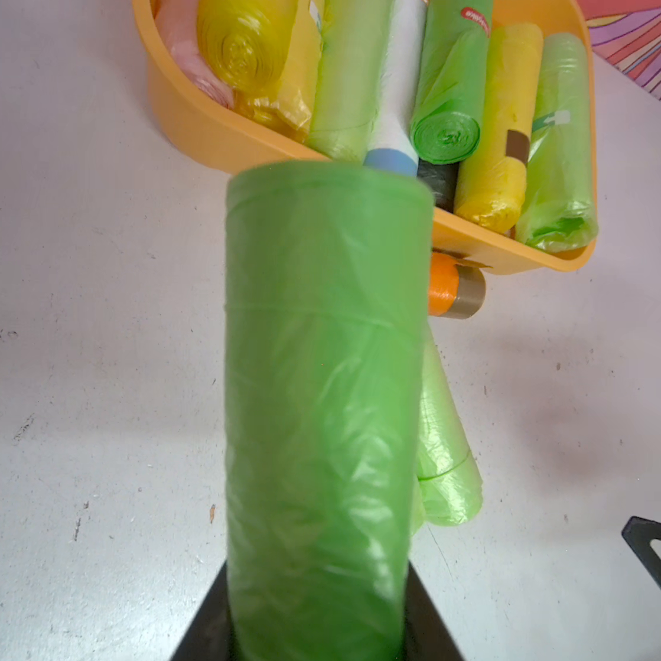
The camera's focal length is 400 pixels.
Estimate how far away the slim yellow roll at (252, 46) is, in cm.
18.9
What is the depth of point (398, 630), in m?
0.070
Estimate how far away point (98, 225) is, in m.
0.219
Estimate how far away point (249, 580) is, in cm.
6.2
